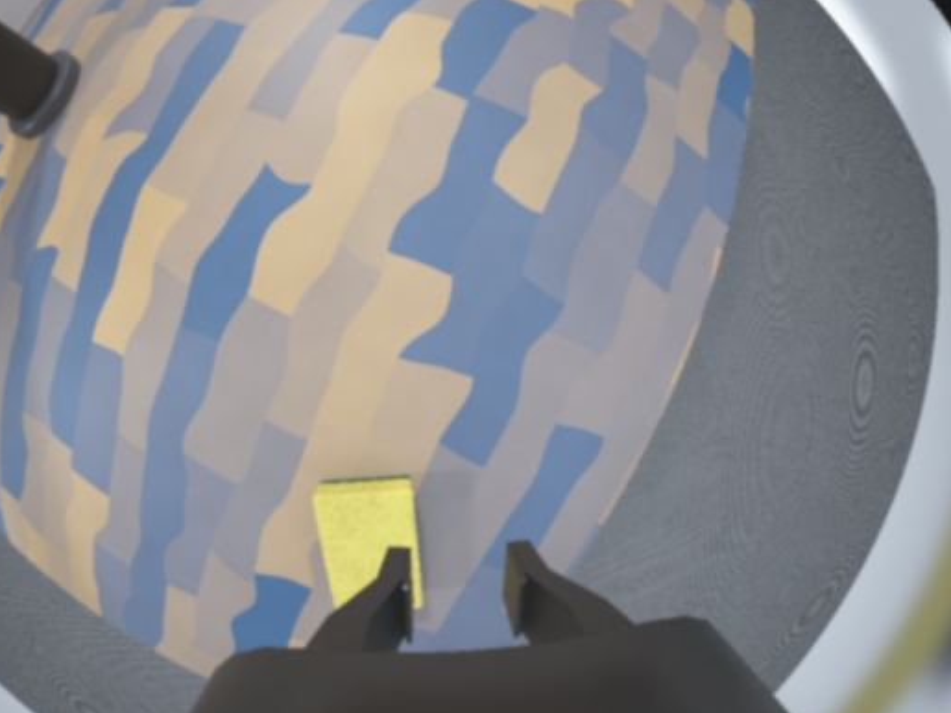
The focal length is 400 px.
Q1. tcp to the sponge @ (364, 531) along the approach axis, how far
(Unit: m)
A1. 0.093 m forward.

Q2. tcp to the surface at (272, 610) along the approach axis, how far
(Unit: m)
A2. 0.115 m forward.

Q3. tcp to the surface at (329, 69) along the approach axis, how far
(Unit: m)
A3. 0.114 m forward.

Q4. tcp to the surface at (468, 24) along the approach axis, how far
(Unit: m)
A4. 0.119 m forward.

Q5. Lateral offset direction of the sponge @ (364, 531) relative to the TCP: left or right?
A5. Left, no doubt.

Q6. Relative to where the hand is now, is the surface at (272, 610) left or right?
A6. Should be left.

